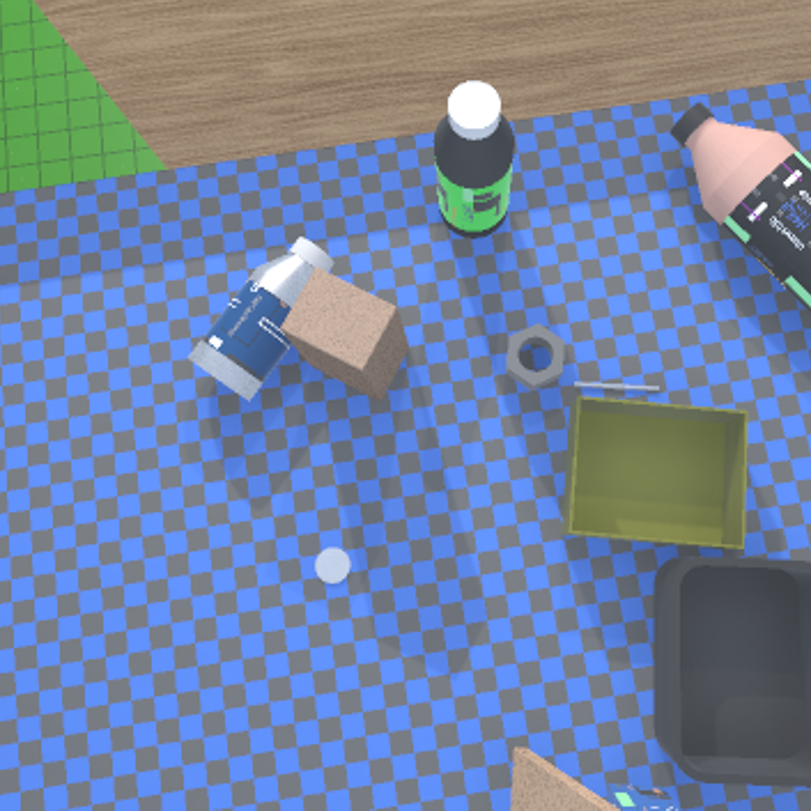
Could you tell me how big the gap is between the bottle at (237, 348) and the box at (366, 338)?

1.0 centimeters

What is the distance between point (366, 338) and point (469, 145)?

13.0 centimeters

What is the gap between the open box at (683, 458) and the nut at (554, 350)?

2.2 centimeters

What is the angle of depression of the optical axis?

80 degrees

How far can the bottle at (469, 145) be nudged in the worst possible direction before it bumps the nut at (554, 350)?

7.9 centimeters

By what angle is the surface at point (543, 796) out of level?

73 degrees

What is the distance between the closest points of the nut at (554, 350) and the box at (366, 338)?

7.0 centimeters

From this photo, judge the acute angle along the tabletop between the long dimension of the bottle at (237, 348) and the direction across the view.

55 degrees

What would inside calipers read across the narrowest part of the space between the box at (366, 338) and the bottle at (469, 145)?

9.1 centimeters

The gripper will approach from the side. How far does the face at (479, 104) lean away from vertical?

90 degrees

